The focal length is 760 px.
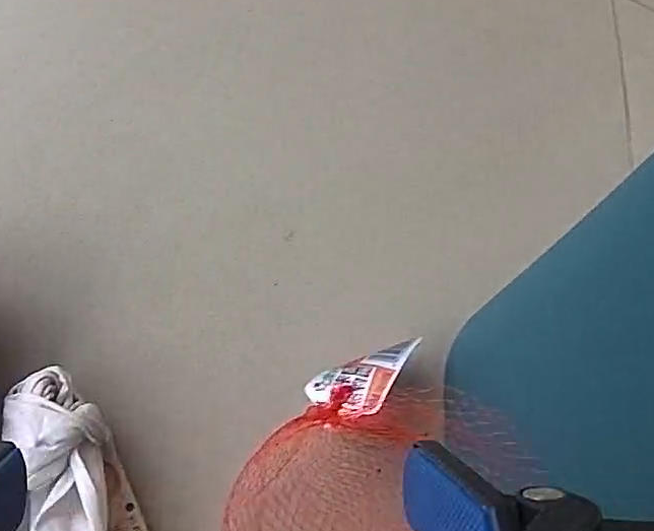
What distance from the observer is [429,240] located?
1.463ft

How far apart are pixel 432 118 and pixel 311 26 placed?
0.098m

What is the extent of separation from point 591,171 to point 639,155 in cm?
5.7

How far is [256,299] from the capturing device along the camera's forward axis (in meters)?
0.398

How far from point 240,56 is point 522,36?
0.734 feet

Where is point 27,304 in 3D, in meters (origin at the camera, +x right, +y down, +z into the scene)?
(-0.147, 0.019, 0.359)

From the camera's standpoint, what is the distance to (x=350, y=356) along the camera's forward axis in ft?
1.316

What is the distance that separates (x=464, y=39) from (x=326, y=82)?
0.123 metres

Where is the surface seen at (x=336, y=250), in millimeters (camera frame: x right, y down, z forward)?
(5, -8, 424)

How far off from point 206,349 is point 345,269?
3.59 inches

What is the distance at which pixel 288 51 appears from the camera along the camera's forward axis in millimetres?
471

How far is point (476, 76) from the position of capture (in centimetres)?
51.3

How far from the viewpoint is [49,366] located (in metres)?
0.350

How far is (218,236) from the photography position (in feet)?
1.330

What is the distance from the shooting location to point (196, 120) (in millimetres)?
430

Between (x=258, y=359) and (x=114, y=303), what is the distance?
7.8cm

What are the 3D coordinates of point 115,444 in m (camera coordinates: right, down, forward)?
(-0.098, 0.084, 0.344)

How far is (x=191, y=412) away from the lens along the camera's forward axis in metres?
0.363
